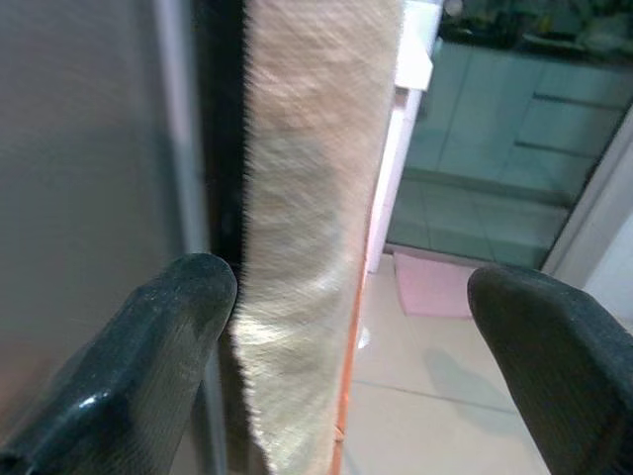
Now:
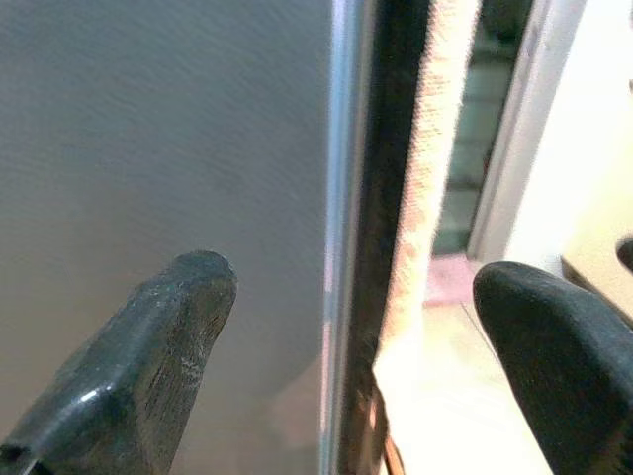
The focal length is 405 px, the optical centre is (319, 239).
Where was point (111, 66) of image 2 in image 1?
out of view
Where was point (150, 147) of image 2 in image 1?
out of view
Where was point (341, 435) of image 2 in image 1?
[217, 423]
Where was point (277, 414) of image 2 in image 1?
hidden
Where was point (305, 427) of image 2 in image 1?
hidden
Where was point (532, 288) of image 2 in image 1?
on the gripper
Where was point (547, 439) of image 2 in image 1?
on the gripper
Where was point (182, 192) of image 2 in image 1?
out of view
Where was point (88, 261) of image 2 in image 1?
out of view
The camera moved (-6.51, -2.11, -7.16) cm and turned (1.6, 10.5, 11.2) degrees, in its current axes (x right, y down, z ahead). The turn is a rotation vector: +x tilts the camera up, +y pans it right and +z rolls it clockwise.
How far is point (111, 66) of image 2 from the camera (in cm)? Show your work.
Same point in image 1: out of view, so can't triangulate
Depth by eye ≈ 11.2 cm
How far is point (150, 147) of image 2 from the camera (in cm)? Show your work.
Same point in image 1: out of view, so can't triangulate
Depth by eye ≈ 12.6 cm
